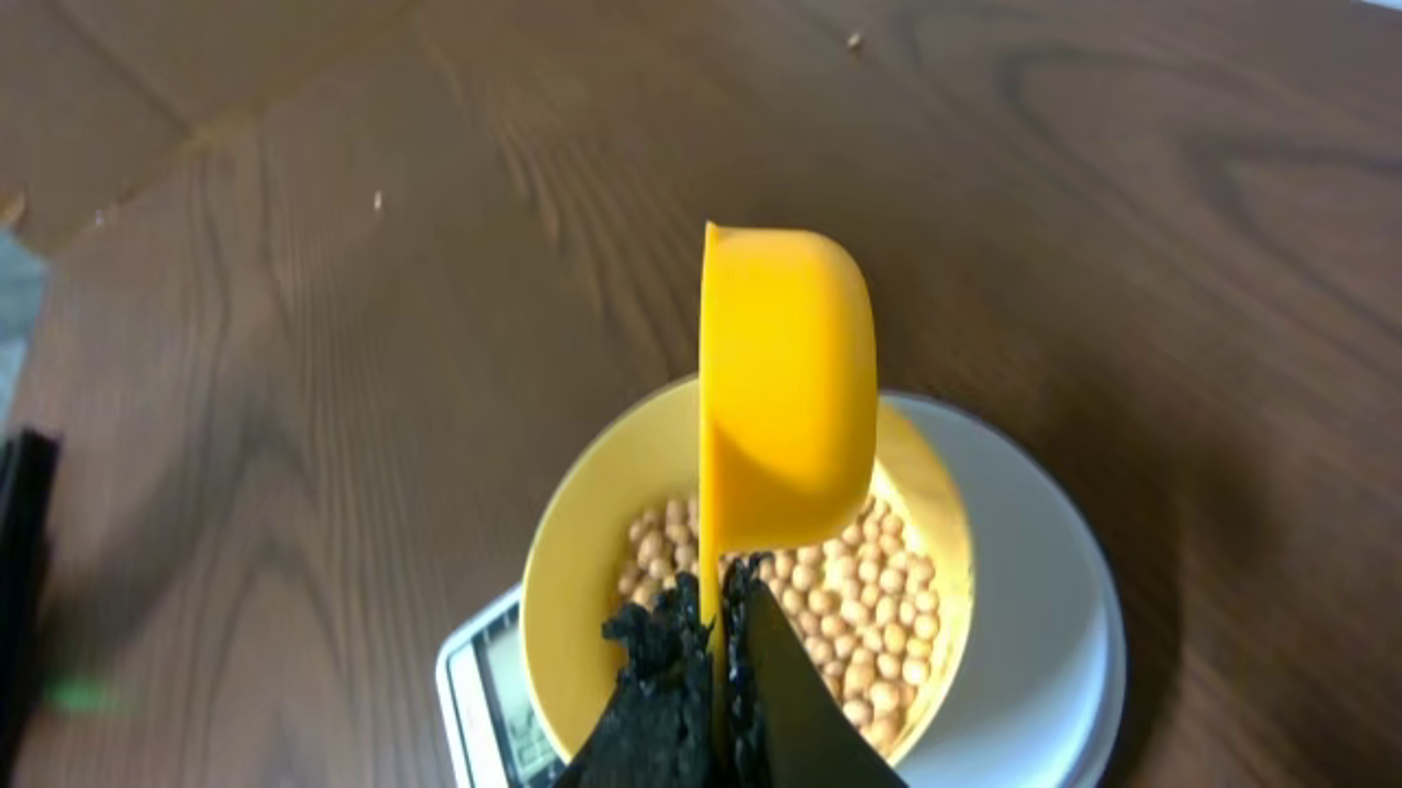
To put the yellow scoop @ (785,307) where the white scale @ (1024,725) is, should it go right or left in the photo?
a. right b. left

a

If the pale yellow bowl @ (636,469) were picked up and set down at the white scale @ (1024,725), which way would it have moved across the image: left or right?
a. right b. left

a

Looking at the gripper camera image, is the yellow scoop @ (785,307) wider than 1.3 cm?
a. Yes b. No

a

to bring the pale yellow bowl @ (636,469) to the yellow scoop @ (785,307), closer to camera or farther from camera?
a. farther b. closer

b

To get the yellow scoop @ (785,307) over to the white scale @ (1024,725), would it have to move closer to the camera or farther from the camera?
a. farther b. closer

a

